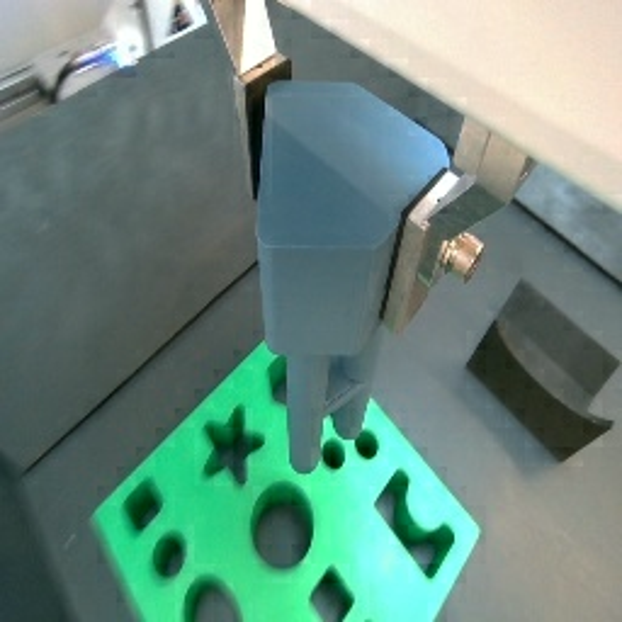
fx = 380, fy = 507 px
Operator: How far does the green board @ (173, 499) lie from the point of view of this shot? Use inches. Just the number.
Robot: 12.4
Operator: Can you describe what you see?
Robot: A gripper is holding a blue-grey block with two prongs above a green board with holes of various shapes, and a dark piece with a curved cutout lies off to the right.
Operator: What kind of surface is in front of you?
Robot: It is a plain, flat grey surface with grey walls around it.
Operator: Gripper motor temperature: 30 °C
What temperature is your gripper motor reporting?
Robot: 30 °C
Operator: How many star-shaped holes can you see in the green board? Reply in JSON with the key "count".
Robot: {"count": 1}
